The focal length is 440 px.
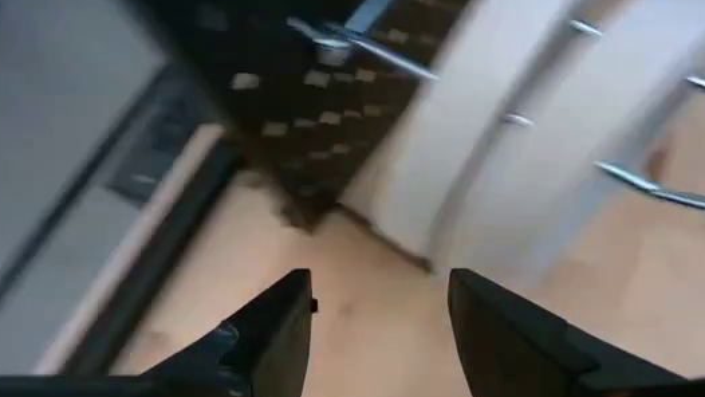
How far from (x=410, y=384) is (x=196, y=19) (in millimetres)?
182

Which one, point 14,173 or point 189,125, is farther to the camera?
point 14,173

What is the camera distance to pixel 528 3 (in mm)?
115

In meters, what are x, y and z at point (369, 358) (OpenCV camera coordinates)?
(0.008, 0.081, 0.217)

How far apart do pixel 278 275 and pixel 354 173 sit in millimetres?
71

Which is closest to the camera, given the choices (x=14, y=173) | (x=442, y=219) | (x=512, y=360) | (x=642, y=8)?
(x=512, y=360)

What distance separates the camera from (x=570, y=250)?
0.225 meters

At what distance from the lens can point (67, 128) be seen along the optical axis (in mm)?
1345

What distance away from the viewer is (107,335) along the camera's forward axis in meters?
0.235

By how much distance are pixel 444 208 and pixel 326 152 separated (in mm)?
71

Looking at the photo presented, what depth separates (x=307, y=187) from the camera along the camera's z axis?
0.684ft

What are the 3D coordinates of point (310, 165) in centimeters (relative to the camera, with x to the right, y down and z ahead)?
(-1.9, -1.5, 19.7)

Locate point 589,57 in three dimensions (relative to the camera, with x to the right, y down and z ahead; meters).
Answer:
(0.063, -0.037, 0.116)

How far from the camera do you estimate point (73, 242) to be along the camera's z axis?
116.7cm

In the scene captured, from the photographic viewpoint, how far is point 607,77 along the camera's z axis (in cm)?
11.4

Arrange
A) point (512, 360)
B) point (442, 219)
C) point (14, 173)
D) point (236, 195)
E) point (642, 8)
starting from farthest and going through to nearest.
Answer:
1. point (14, 173)
2. point (236, 195)
3. point (442, 219)
4. point (642, 8)
5. point (512, 360)

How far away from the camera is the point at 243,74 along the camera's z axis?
0.131 m

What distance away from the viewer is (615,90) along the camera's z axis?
0.113 m

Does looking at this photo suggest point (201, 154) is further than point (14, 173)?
No

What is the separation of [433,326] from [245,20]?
0.546 ft

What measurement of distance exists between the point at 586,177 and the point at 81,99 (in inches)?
63.20

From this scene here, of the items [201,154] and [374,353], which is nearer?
[374,353]

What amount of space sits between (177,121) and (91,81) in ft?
4.527
